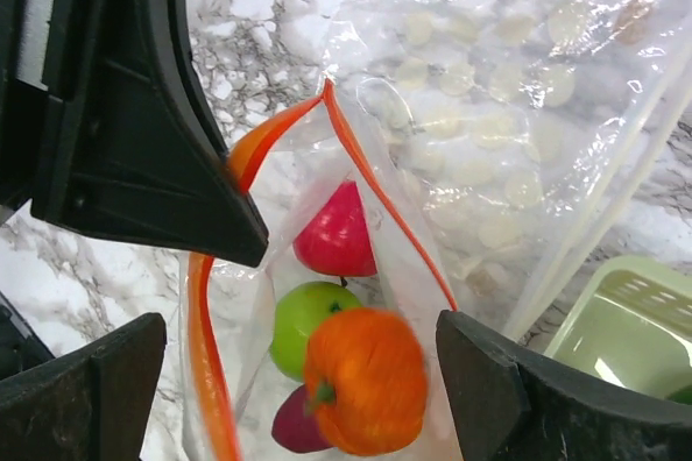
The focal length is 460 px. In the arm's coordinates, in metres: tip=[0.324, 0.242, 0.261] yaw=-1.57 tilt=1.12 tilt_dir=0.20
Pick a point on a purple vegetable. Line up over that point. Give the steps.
Purple vegetable: at (297, 434)
Going straight down, the gripper lands at: (377, 332)
Offset right in the picture ≈ -0.063 m
Offset up in the picture ≈ -0.060 m
Picture right, in the arm's axes = (cos(yaw), sin(yaw)) = (cos(-1.57), sin(-1.57)) = (0.001, -1.000)
Picture up, in the arm's axes = (-sin(yaw), cos(yaw)) = (1.000, 0.001)
Move = offset right · picture right + offset up · picture up = -0.063 · (0.001, -1.000) + (-0.060) · (1.000, 0.001) = (-0.060, 0.063) m
Goal = tip + move = (0.324, 0.242) + (-0.060, 0.063) = (0.264, 0.305) m
Distance to move = √((-0.060)² + 0.063²) = 0.087 m
Already lined up (within 0.02 m)? 0.087 ≥ 0.02, so no
